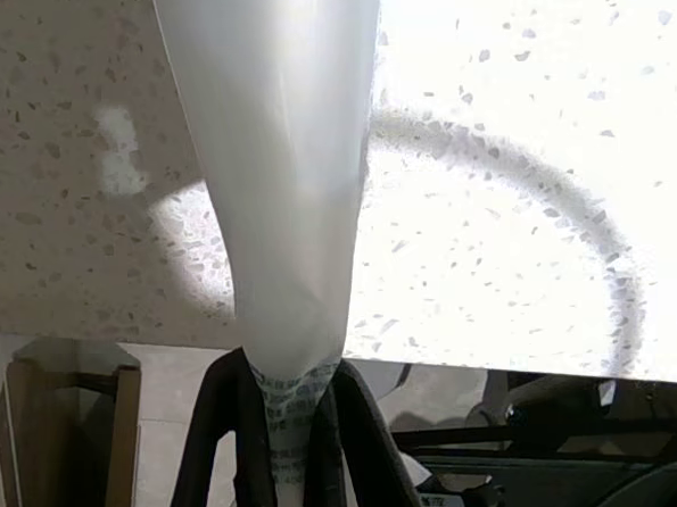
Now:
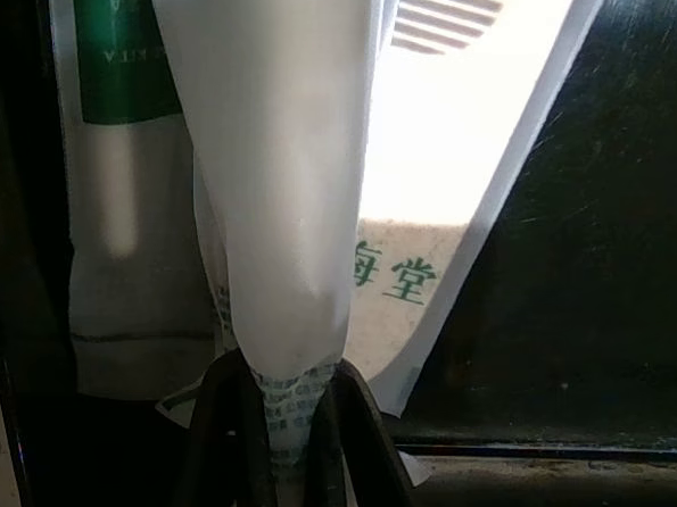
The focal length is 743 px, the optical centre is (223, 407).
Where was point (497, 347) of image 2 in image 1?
out of view
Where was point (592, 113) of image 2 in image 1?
out of view
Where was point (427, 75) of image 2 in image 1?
out of view
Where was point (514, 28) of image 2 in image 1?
out of view
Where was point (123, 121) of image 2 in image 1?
out of view
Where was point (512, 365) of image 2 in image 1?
out of view
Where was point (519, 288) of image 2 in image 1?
out of view
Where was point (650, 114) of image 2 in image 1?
out of view
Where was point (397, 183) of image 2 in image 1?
out of view
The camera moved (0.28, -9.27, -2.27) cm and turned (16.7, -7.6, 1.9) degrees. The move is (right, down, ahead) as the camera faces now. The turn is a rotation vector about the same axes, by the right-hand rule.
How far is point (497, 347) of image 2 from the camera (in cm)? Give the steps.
Same point in image 1: out of view, so can't triangulate
Depth by eye ~ 15.7 cm
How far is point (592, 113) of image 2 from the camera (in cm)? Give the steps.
Same point in image 1: out of view, so can't triangulate
Depth by eye ~ 12.9 cm
